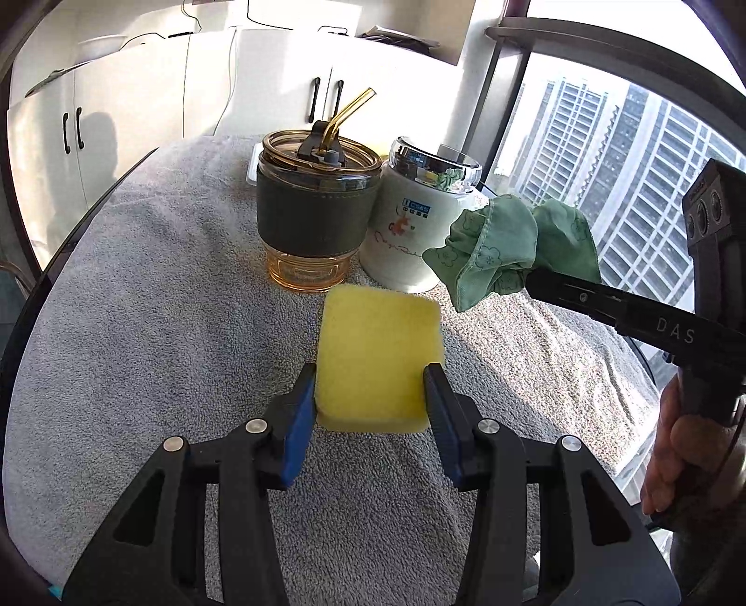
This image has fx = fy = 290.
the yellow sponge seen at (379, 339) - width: 1.8 inches
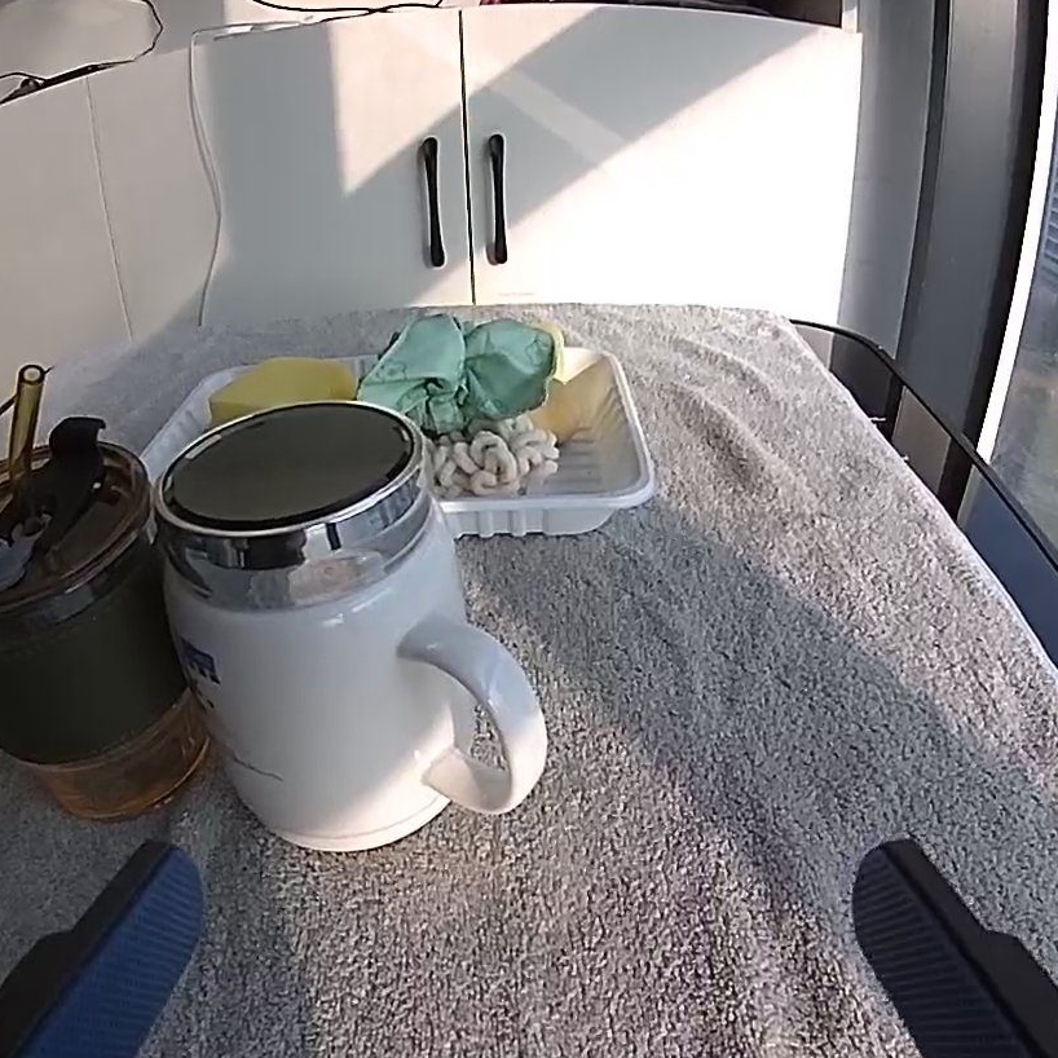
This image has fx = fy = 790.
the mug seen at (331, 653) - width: 3.1 inches
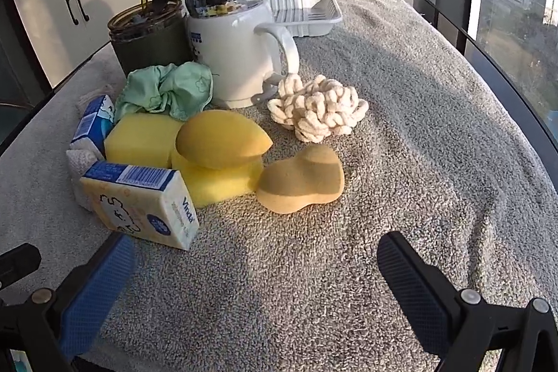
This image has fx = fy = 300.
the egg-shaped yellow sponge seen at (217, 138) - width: 1.5 inches
